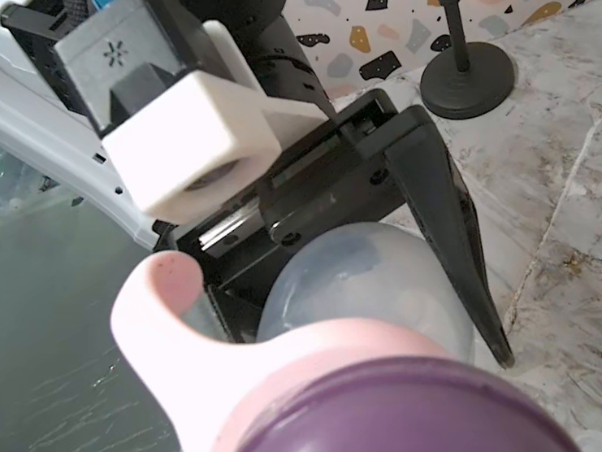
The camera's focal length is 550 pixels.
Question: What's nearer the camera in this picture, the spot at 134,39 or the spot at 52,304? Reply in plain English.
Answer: Should be the spot at 134,39.

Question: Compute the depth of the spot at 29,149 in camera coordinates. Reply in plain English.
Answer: Somewhere near 0.426 m.

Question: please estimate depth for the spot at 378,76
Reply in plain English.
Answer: Somewhere near 0.790 m.

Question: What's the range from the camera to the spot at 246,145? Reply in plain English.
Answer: That's 0.137 m.

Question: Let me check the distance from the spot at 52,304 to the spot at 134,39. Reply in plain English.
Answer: Best guess: 0.640 m.

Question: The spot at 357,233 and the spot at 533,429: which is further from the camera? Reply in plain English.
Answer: I think the spot at 357,233.

